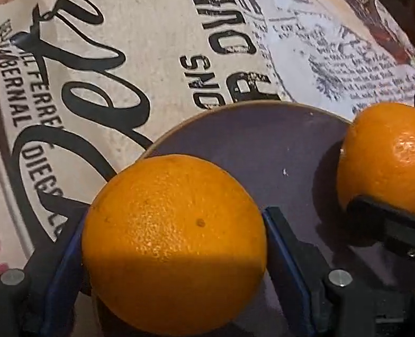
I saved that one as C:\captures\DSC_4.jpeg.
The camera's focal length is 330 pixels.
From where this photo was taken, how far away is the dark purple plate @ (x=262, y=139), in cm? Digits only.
17.7
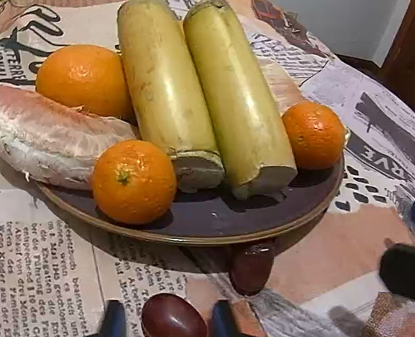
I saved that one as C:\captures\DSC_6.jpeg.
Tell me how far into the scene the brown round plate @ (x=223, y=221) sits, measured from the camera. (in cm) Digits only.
14.4
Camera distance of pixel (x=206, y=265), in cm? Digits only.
14.1
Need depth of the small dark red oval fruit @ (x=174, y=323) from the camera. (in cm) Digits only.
10.5
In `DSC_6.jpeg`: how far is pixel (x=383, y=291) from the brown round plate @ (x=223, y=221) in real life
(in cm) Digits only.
9.3
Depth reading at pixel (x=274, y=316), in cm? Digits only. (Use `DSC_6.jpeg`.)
12.6
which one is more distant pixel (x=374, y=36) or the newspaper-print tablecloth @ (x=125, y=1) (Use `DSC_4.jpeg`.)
pixel (x=374, y=36)
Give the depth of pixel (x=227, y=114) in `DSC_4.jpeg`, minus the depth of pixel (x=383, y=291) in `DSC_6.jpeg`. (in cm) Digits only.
3.5
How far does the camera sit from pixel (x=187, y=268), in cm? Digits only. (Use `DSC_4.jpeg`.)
8.6
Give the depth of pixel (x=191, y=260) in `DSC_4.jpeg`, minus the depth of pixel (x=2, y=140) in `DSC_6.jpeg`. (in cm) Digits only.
-3.7
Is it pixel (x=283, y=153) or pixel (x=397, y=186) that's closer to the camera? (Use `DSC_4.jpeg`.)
pixel (x=397, y=186)
